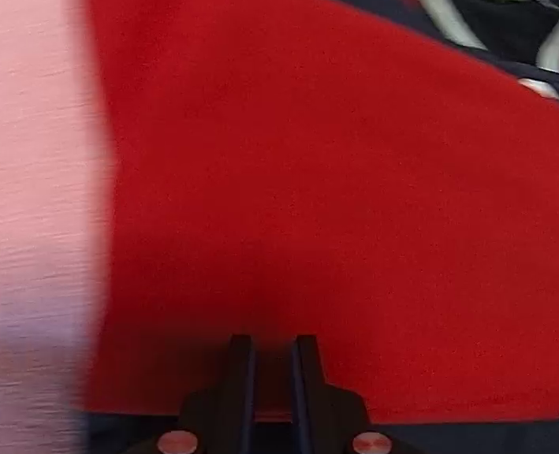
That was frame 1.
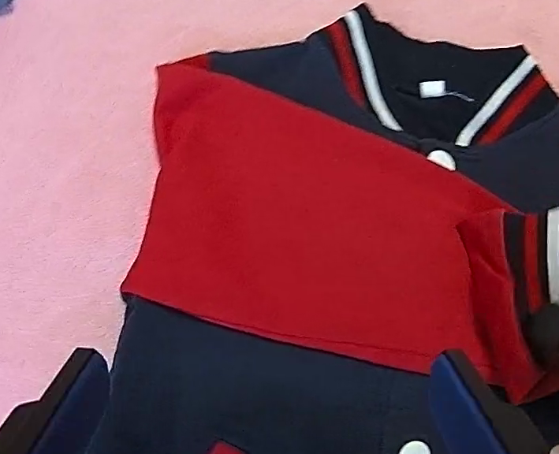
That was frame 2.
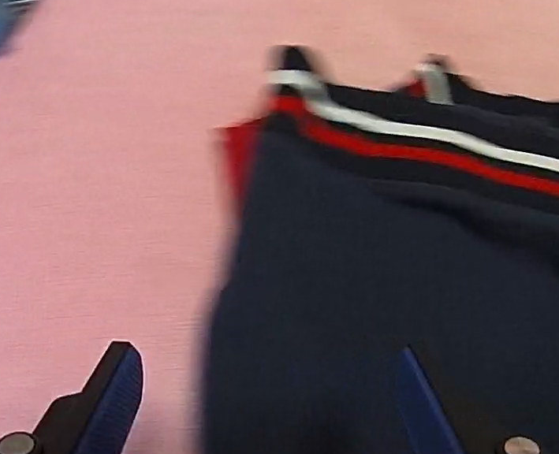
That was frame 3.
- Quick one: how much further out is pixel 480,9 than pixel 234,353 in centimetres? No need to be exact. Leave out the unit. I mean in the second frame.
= 12
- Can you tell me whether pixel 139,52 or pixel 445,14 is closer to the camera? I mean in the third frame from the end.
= pixel 139,52
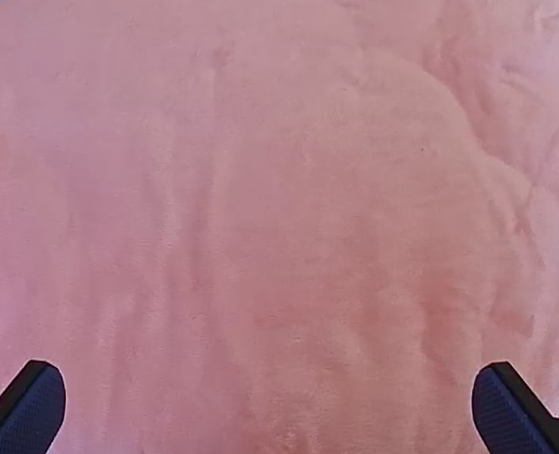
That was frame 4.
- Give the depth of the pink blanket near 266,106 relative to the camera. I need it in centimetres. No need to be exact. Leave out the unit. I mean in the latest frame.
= 41
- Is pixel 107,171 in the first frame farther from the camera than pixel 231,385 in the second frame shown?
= nope
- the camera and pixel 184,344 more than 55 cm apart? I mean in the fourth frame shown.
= nope
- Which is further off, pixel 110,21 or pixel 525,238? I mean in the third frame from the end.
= pixel 110,21
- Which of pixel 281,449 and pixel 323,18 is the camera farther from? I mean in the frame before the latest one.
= pixel 323,18
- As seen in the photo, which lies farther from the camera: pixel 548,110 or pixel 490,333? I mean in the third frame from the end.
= pixel 548,110
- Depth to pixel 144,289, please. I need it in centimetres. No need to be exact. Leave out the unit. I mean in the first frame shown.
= 13
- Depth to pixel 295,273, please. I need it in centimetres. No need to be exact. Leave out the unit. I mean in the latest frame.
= 35
